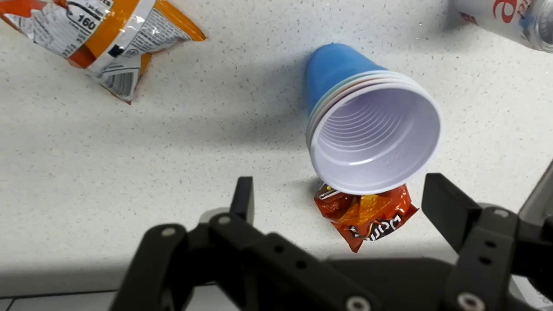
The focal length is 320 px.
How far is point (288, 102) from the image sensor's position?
34.0 centimetres

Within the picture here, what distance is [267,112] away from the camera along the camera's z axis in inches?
13.60

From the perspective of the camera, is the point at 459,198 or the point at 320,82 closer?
the point at 459,198

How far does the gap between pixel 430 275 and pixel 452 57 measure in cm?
30.4

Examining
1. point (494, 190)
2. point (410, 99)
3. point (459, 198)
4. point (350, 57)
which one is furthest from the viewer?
point (494, 190)

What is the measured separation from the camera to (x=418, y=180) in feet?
1.391

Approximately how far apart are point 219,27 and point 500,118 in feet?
1.099

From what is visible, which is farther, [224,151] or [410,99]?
[224,151]

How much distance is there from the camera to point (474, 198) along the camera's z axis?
1.478 feet

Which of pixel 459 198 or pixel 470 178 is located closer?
pixel 459 198

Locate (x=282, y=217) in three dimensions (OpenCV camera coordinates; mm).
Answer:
(5, 86, 443)

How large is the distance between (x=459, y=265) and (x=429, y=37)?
29.0cm

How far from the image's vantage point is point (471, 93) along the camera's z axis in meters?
0.351

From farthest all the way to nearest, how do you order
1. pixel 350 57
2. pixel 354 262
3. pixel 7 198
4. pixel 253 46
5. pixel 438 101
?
pixel 7 198, pixel 438 101, pixel 253 46, pixel 350 57, pixel 354 262

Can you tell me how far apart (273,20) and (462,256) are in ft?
0.861

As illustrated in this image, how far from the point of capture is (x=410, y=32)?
1.008 ft

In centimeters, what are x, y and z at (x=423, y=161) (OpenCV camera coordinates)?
(10.5, 0.4, 22.9)

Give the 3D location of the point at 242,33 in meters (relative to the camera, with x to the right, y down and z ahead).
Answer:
(-0.034, -0.115, 0.297)

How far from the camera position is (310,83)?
10.86 inches

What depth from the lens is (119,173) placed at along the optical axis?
380mm

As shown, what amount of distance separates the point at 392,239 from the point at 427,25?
316mm

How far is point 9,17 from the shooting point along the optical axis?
0.757 ft

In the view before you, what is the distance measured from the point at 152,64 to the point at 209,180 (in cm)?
15.3
